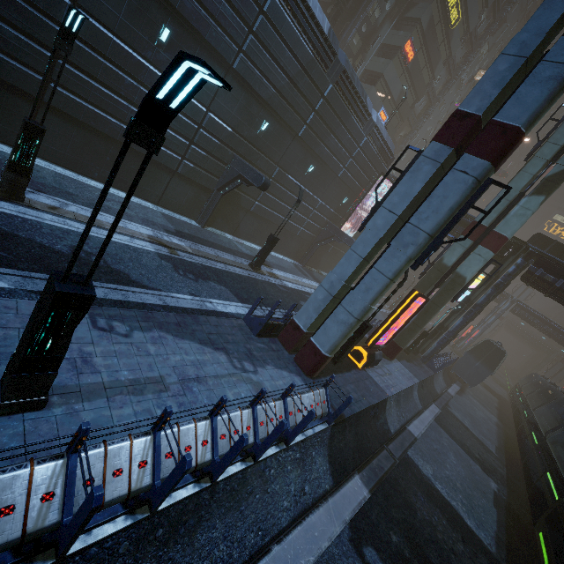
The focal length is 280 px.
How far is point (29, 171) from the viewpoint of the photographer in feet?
28.3

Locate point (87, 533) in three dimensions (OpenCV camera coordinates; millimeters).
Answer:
(-2634, 3410, 3822)

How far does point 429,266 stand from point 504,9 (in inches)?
1785

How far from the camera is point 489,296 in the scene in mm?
22422

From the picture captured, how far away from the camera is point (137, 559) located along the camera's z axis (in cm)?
435

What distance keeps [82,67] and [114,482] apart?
14615mm

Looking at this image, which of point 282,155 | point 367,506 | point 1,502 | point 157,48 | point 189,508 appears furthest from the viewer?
point 282,155

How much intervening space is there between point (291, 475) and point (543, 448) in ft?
63.1

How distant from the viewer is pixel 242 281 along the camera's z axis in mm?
14875

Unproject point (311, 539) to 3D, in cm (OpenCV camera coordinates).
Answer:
(63, 553, 605)

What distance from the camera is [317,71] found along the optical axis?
667 inches

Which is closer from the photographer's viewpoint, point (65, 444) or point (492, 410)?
point (65, 444)

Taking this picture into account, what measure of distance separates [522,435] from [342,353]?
20918 mm

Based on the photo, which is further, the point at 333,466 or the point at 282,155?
the point at 282,155

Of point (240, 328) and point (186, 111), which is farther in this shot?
point (186, 111)

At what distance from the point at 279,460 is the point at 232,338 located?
13.3 feet

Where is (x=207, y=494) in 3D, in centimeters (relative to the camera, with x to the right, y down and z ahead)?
(-142, 406, 538)

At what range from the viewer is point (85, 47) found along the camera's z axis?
11.0 m

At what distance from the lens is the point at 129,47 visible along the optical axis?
12.0 metres

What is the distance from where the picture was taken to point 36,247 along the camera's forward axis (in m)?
7.76

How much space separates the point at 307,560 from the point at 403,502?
610 cm

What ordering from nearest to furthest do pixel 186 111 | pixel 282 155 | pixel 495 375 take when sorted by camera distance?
pixel 186 111 < pixel 282 155 < pixel 495 375

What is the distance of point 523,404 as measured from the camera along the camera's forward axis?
96.5 feet
